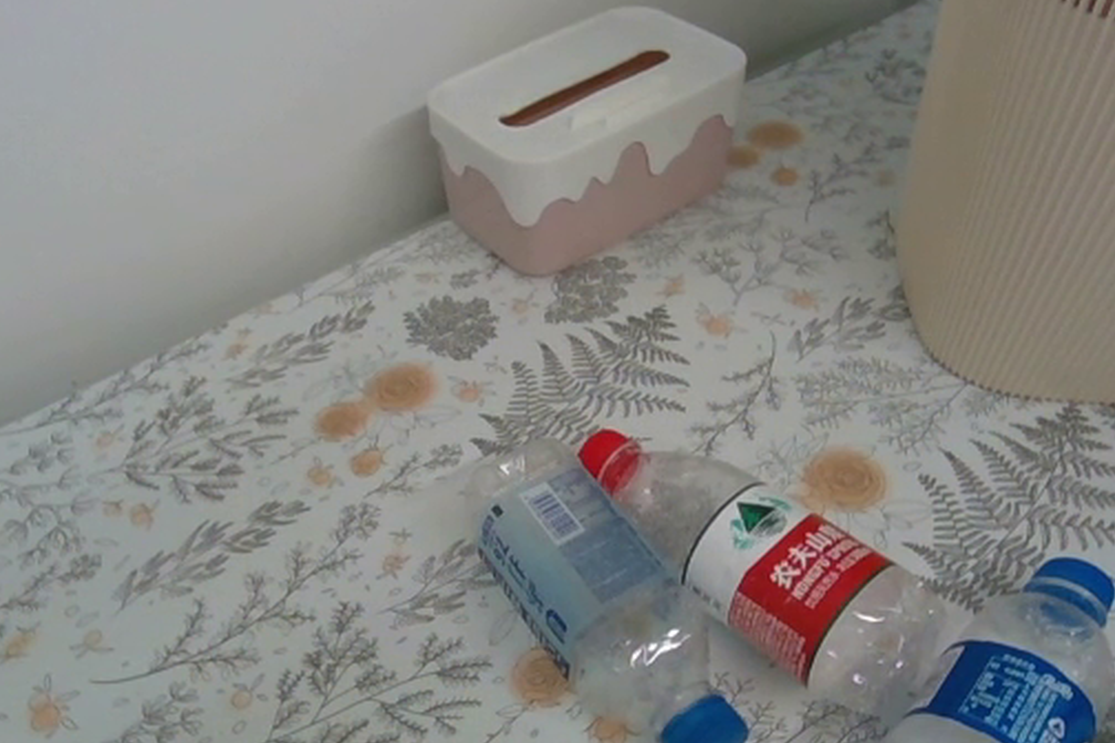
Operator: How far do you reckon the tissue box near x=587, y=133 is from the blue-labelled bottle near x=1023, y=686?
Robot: 371 mm
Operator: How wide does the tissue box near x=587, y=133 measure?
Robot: 205 mm
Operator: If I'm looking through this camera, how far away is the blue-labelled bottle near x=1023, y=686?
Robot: 313 mm
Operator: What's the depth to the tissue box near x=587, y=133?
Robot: 515 mm
